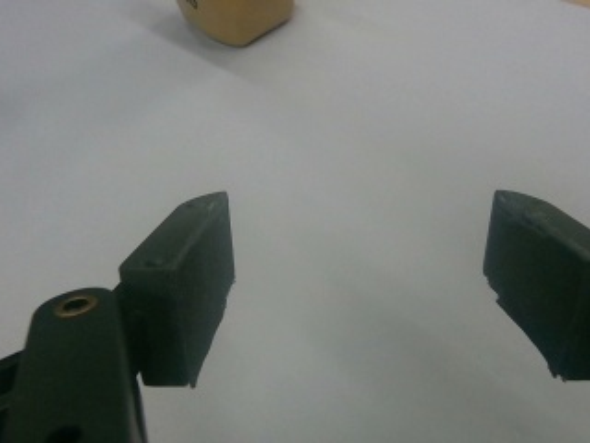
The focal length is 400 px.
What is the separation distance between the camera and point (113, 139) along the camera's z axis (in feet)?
0.77

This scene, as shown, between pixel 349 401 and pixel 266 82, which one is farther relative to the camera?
pixel 266 82

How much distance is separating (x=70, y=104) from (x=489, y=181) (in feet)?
0.81

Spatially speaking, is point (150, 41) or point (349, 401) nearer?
point (349, 401)

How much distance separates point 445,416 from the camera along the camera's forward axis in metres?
0.13

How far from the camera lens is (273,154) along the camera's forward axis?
0.21m

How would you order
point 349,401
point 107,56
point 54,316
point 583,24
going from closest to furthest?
point 54,316 → point 349,401 → point 583,24 → point 107,56

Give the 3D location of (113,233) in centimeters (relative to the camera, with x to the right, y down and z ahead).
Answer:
(-8.5, 0.6, 19.8)

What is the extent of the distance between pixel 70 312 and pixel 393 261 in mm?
123

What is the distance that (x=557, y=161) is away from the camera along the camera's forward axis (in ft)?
0.58

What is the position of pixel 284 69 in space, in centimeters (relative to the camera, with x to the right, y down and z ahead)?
(-0.6, -9.3, 24.6)

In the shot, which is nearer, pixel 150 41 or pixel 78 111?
pixel 78 111

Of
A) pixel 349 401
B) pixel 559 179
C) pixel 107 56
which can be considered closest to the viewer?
pixel 349 401

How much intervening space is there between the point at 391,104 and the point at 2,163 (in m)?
0.22

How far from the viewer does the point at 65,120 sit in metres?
0.25

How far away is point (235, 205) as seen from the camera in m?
0.19

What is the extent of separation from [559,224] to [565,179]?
0.385ft

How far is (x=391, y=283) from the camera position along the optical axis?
0.16 meters

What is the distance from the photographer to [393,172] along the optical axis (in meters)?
0.19

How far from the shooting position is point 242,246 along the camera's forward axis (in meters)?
0.18

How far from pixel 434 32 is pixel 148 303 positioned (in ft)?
0.81

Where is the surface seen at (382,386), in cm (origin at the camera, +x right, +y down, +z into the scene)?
(3.1, 5.8, 13.9)

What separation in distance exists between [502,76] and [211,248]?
202 mm
